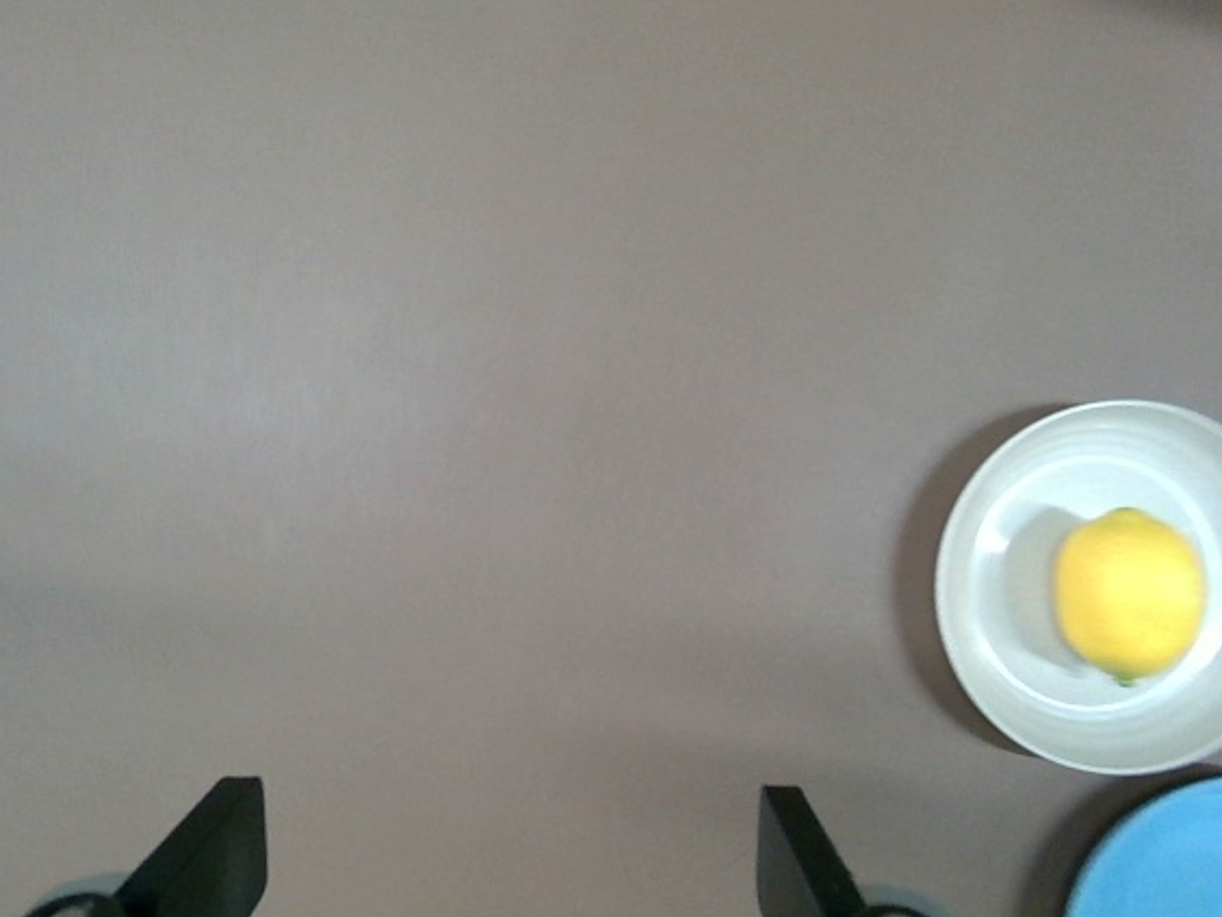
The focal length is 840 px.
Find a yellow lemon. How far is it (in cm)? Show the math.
Pixel: (1127, 595)
Opposite edges: (1084, 658), (1172, 527)
Size in pixels = sqrt((1172 - 1084)^2 + (658 - 527)^2) = 158 px
Real size ≈ 7.7 cm
Depth = focal length * real size / size in pixels = 840 * 7.7 / 158 = 40.9 cm
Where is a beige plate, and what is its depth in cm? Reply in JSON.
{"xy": [980, 629], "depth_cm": 45.3}
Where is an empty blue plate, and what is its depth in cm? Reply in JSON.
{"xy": [1175, 900], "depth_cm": 45.7}
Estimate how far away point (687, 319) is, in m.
0.459
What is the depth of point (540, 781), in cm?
46.0
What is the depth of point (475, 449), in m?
0.457
